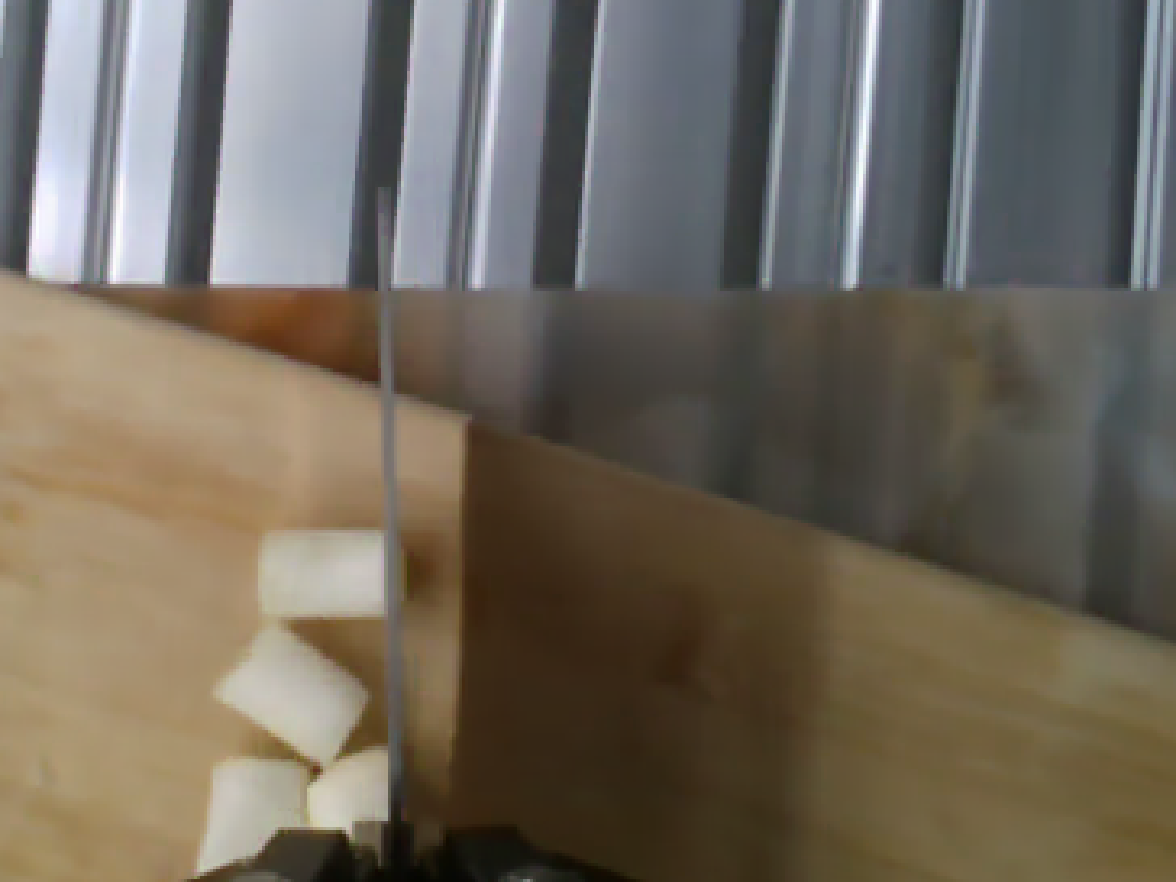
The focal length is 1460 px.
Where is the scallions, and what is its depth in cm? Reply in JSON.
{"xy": [302, 683], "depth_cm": 28.1}
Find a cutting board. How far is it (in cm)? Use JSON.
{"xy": [896, 751], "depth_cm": 28.9}
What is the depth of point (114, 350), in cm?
29.6
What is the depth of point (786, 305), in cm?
31.0
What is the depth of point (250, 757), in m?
0.293
